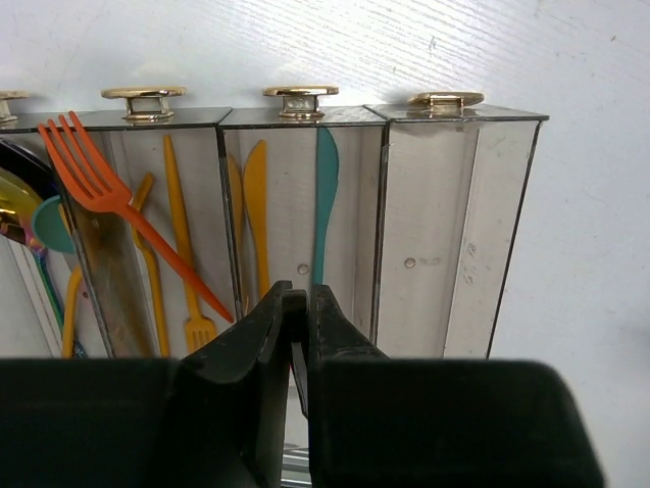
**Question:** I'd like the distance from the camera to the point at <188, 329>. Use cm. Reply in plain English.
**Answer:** The point at <188, 329> lies at roughly 29 cm from the camera.

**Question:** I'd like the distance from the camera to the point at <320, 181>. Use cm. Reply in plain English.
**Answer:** The point at <320, 181> lies at roughly 26 cm from the camera.

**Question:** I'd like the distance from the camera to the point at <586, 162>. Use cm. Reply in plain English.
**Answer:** The point at <586, 162> lies at roughly 28 cm from the camera.

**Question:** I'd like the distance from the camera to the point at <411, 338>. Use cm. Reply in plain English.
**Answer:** The point at <411, 338> lies at roughly 33 cm from the camera.

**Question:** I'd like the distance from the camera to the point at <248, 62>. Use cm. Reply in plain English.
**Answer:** The point at <248, 62> lies at roughly 23 cm from the camera.

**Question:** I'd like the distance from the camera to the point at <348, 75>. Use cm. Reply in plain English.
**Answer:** The point at <348, 75> lies at roughly 24 cm from the camera.

